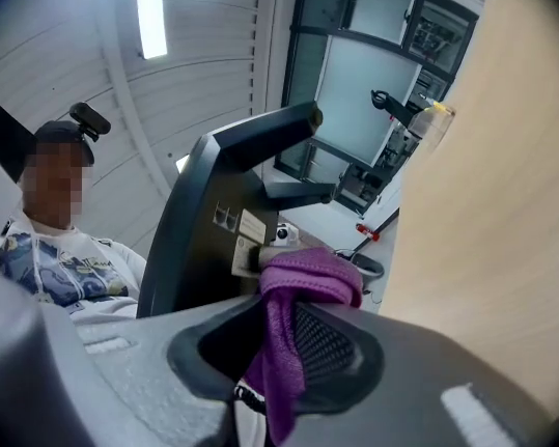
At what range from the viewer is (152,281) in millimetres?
74

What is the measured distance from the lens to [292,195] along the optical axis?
17.3 centimetres

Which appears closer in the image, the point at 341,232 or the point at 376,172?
the point at 376,172

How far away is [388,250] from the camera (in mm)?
1932

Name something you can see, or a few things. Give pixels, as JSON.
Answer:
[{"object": "purple cloth", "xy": [305, 273]}]

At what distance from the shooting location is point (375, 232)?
8.187 feet

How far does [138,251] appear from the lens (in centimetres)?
182.6

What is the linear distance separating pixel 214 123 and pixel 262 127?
2.347 metres

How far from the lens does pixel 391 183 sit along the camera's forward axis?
2.055 meters

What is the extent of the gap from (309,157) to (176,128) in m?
2.167

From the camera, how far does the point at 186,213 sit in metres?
0.087

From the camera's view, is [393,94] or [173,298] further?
[393,94]

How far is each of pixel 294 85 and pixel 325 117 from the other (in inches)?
29.18

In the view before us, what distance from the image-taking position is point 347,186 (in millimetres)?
2705

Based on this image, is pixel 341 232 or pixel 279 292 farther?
pixel 341 232

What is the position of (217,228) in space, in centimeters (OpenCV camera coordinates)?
(-4.1, 0.3, 9.9)

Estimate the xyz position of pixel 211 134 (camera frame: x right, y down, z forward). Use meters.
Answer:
(-0.054, -0.071, 0.110)

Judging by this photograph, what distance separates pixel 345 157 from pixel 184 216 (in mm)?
2700
